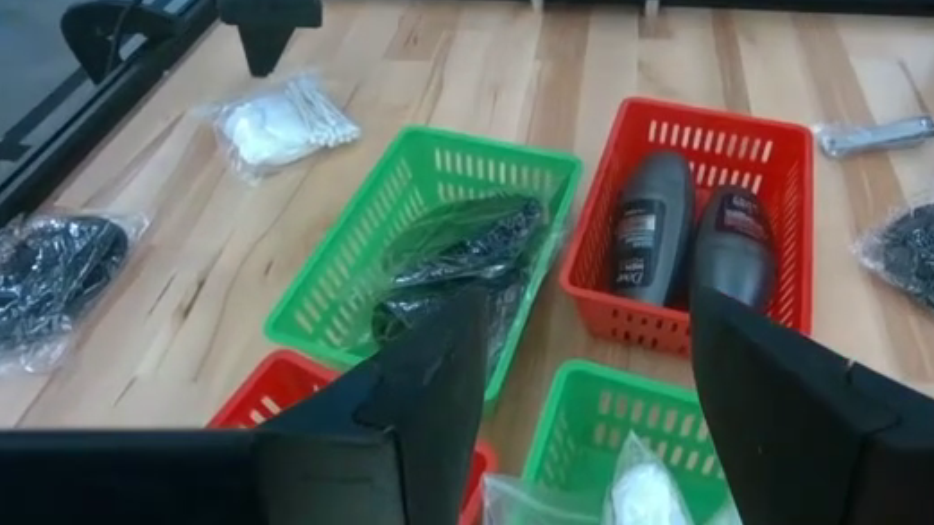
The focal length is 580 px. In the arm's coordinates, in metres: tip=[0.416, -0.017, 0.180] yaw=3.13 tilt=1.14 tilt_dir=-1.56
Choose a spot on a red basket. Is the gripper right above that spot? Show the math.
Red basket: at (746, 151)
Going straight down, the gripper lands: below the picture
Error right in the picture ~ 0.107 m
Error up in the picture ~ 0.218 m
Picture right, in the arm's axes = (cos(yaw), sin(yaw)) = (cos(3.13), sin(3.13)) = (-1.000, 0.012)
Picture up, in the arm's axes = (-sin(yaw), cos(yaw)) = (-0.012, -1.000)
Move = error right * picture right + error up * picture up = 0.107 * (-1.000, 0.012) + 0.218 * (-0.012, -1.000) = (-0.110, -0.217) m
Goal = tip + move = (0.416, -0.017) + (-0.110, -0.217) = (0.306, -0.234) m
Distance to move = sqrt((-0.110)**2 + (-0.217)**2) = 0.243 m
Lined up (within 0.02 m)? 0.243 >= 0.02, so no
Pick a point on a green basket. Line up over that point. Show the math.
Green basket: at (440, 167)
Going straight down, the gripper lands: below the picture
Error right in the picture ~ -0.082 m
Error up in the picture ~ 0.212 m
Picture right, in the arm's axes = (cos(yaw), sin(yaw)) = (cos(3.13), sin(3.13)) = (-1.000, 0.012)
Picture up, in the arm's axes = (-sin(yaw), cos(yaw)) = (-0.012, -1.000)
Move = error right * picture right + error up * picture up = -0.082 * (-1.000, 0.012) + 0.212 * (-0.012, -1.000) = (0.079, -0.213) m
Goal = tip + move = (0.416, -0.017) + (0.079, -0.213) = (0.495, -0.230) m
Distance to move = sqrt(0.079**2 + (-0.213)**2) = 0.227 m
Lined up to begin with (within 0.02 m)? 0.227 >= 0.02, so no
